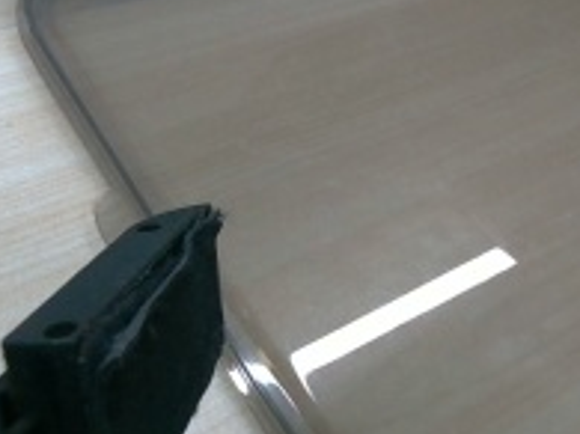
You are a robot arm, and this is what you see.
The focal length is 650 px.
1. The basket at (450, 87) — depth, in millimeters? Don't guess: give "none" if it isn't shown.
none
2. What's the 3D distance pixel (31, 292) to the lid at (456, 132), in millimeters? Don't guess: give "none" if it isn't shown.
Roughly 132 mm.
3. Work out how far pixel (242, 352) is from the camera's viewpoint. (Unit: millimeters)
Roughly 163 mm.
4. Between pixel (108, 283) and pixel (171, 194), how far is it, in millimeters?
Roughly 110 mm.
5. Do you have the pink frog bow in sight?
No.
